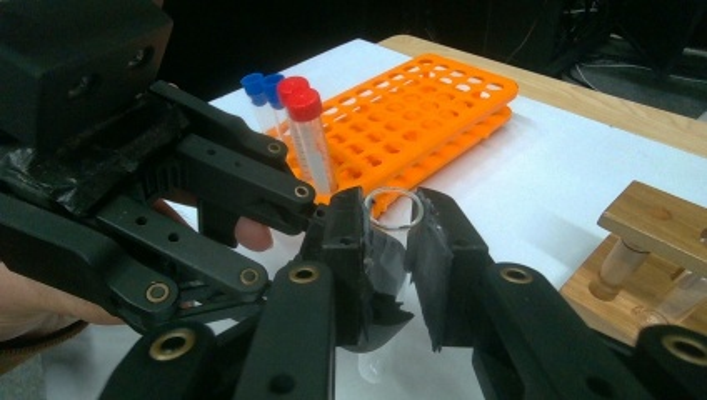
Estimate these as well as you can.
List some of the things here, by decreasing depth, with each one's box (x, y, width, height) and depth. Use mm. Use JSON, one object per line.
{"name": "orange test tube rack", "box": [322, 53, 197, 140], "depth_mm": 316}
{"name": "wooden test tube rack", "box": [560, 182, 147, 163], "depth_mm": 161}

